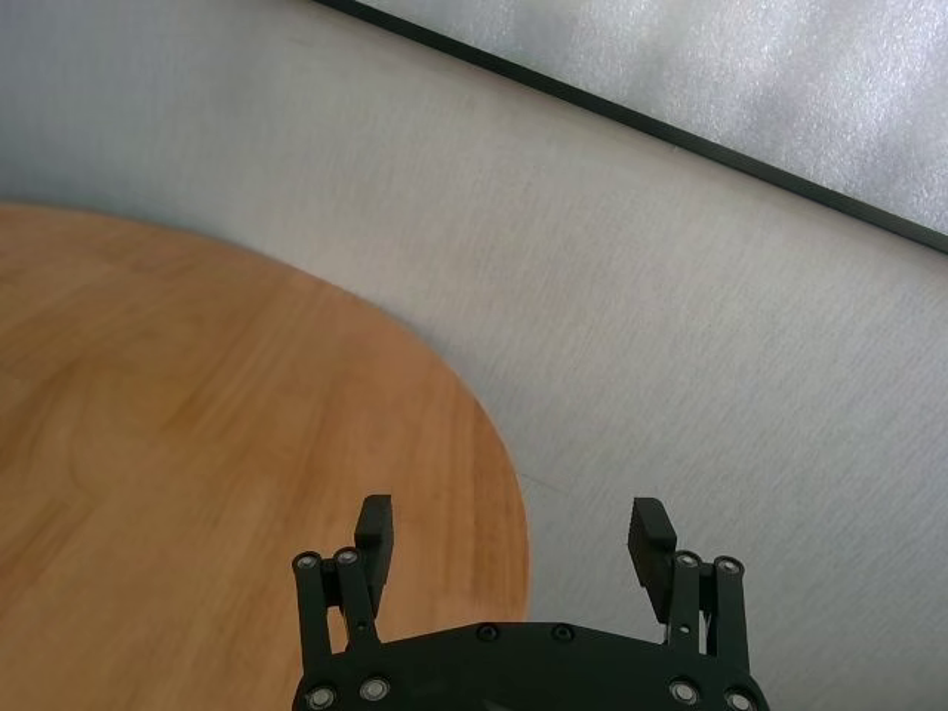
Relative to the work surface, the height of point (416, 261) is 5.8 cm.
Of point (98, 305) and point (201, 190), point (201, 190) is higher.
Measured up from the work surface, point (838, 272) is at 19.3 cm.
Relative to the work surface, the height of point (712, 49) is 30.4 cm.
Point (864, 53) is 33.3 cm above the work surface.
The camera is 25.2 cm above the work surface.
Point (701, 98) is 27.3 cm above the work surface.
